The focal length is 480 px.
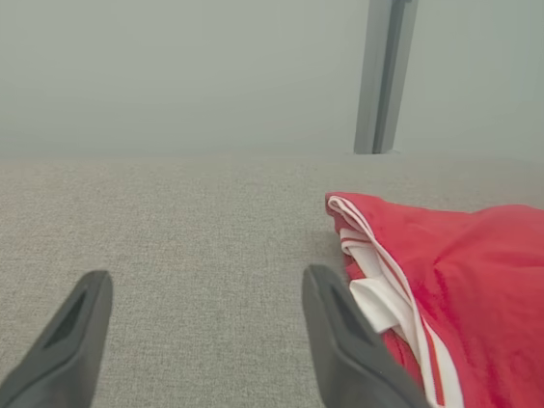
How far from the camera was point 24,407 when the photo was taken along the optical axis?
2.54 inches

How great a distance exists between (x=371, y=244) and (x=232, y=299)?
93mm

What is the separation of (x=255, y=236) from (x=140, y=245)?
3.39 inches

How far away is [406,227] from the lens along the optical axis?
32.0 centimetres

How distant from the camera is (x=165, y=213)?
0.38m

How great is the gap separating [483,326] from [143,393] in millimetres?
173

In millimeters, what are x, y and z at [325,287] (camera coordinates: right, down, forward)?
(11, 17, 99)

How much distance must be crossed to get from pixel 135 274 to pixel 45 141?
0.62 metres

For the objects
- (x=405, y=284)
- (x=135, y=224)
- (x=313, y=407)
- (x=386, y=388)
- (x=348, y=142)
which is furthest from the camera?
(x=348, y=142)

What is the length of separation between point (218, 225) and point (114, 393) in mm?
167

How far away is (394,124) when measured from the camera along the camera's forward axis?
32.85 inches

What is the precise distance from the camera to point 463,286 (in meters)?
0.26

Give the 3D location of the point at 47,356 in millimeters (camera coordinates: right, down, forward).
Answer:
(-38, 26, 74)

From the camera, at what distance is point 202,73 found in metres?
0.78

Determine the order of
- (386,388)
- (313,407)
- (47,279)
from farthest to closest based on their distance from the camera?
(47,279) > (313,407) > (386,388)

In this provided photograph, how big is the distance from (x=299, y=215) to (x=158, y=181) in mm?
144

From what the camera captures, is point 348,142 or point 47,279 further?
point 348,142

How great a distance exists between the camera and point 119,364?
0.810 ft

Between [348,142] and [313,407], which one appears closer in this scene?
[313,407]

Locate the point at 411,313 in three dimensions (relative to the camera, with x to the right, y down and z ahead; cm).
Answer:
(7.2, 5.8, 25.9)

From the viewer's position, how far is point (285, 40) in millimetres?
758

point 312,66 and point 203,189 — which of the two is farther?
point 312,66

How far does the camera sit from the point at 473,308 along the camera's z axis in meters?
0.25
